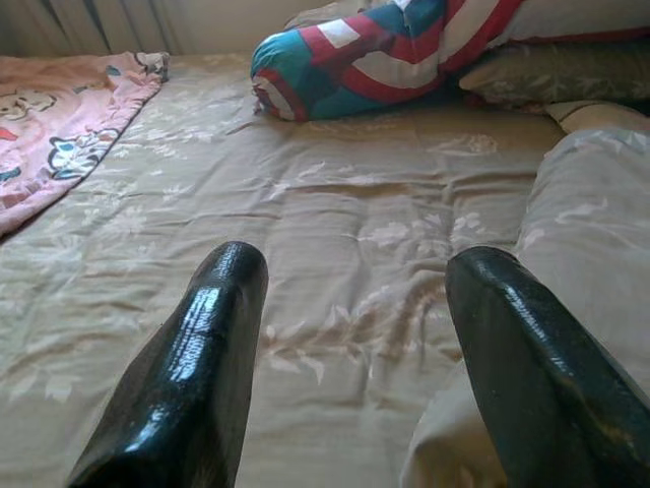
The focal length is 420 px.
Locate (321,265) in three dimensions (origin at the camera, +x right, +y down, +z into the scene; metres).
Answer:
(-0.007, 0.033, 0.583)

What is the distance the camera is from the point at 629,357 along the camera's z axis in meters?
0.307

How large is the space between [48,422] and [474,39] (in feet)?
2.987

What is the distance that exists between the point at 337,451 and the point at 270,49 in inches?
31.91

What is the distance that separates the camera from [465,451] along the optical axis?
0.976 feet

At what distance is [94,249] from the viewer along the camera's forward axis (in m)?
0.633

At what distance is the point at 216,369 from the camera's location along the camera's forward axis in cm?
6.1

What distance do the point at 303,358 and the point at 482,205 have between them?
16.20 inches

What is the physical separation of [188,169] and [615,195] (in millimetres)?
714

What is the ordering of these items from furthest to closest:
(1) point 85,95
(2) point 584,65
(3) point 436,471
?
(1) point 85,95
(2) point 584,65
(3) point 436,471

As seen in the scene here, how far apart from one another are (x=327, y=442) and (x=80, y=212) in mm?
589

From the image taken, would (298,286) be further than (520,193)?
No

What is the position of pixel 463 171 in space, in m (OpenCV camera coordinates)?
(0.254, -0.131, 0.758)

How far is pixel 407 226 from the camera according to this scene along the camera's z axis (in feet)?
2.143

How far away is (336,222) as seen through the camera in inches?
26.40

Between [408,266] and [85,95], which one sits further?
[85,95]

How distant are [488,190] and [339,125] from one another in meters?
0.373

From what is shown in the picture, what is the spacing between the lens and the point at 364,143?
0.860 metres

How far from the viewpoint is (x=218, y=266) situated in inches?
3.43

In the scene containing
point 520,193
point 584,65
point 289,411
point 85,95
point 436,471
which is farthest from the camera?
point 85,95

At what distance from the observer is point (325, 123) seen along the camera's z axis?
0.938 meters

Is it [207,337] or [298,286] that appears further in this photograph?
[298,286]

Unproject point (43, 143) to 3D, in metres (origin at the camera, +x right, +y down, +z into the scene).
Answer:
(-0.608, -0.211, 0.881)
